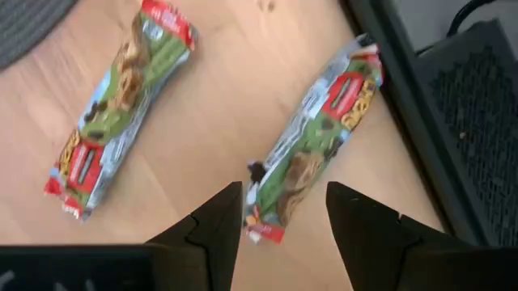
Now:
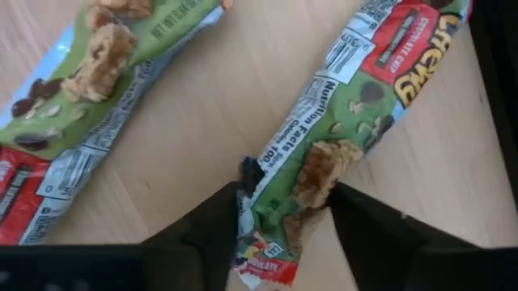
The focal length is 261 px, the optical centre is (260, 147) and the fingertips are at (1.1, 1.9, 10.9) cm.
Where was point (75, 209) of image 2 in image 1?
[117, 176]
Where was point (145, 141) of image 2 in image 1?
[158, 133]
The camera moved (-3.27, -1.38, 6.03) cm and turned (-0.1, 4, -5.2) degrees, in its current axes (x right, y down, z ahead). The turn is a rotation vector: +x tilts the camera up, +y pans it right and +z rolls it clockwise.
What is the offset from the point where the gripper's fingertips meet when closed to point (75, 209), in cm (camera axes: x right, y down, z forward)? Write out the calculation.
In image 1: (117, 176)
Lens distortion: small
With the camera's turn undone = (117, 176) rotated by (0.1, -4, 5.2) degrees = (90, 162)
Disparity in y = 162 - 209 = -47 px
Pixels from centre = 162 - 147 = 15 px
Depth = (focal length * move down - pixels from centre * move ahead) / disparity = (261 * (-1.38) - 15 * 6.03) / (-47) = (-360.18 - 90.45) / (-47) = -450.63 / (-47) = 9.6 cm
Right of the camera = (x - centre x) * depth / focal length = (75 - 260) * 9.6 / 261 = -6.8 cm
Down from the camera = (y - centre y) * depth / focal length = (209 - 147) * 9.6 / 261 = 2.3 cm
From the fingertips = (right, down, depth) - fingertips = (-6.8, 2.3, 9.6) - (1.1, 1.9, 10.9) = (-7.9, 0.4, -1.3) cm
Between the fingers? no
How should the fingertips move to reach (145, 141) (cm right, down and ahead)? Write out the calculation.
In image 1: (158, 133)
Lens distortion: small, but the parallax is too slight for a reliable depth
Depth by eye: about 9.7 cm
Right of the camera = (x - centre x) * depth / focal length = (145 - 260) * 9.7 / 261 = -4.3 cm
Down from the camera = (y - centre y) * depth / focal length = (141 - 147) * 9.7 / 261 = -0.2 cm
From the fingertips = (right, down, depth) - fingertips = (-4.3, -0.2, 9.7) - (1.1, 1.9, 10.9) = (-5.4, -2.1, -1.2) cm
Between the fingers? no
